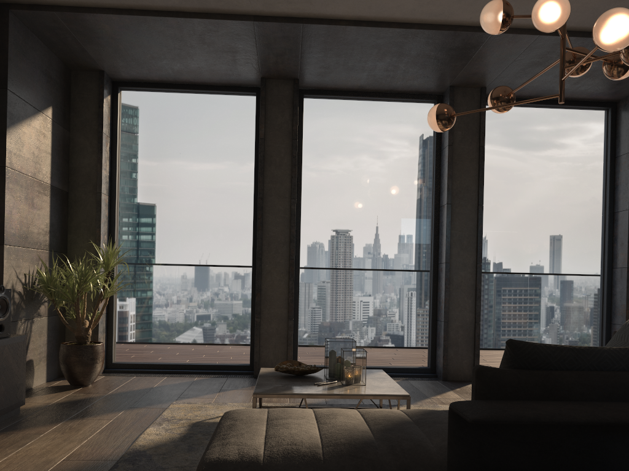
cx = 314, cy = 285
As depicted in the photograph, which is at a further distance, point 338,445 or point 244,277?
point 244,277

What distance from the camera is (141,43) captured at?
15.4ft

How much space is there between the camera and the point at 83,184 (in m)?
5.35

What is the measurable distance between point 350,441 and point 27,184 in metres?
3.80

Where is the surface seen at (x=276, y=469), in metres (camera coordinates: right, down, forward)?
(-0.13, 0.64, 1.88)

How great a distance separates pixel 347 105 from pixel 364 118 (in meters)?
0.22

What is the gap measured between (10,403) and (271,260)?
2638 millimetres

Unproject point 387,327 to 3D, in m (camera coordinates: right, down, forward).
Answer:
(0.78, 0.45, 5.79)

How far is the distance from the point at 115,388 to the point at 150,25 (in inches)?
120

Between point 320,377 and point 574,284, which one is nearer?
point 320,377

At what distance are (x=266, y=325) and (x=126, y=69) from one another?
112 inches

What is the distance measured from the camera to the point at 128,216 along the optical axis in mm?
5641

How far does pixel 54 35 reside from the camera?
15.0 ft

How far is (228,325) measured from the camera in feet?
18.7

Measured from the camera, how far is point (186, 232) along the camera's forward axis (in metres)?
5.67

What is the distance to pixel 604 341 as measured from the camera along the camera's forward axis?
5.89m

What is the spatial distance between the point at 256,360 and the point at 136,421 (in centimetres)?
187

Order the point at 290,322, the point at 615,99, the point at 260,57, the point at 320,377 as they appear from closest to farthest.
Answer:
the point at 320,377 < the point at 260,57 < the point at 290,322 < the point at 615,99

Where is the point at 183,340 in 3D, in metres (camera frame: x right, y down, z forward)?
(-1.37, 0.58, 5.68)

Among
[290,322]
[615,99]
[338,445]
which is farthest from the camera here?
[615,99]

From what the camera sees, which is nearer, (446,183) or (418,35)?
(418,35)

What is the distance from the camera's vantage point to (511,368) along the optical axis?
6.45 feet

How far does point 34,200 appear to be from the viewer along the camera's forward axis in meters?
4.64
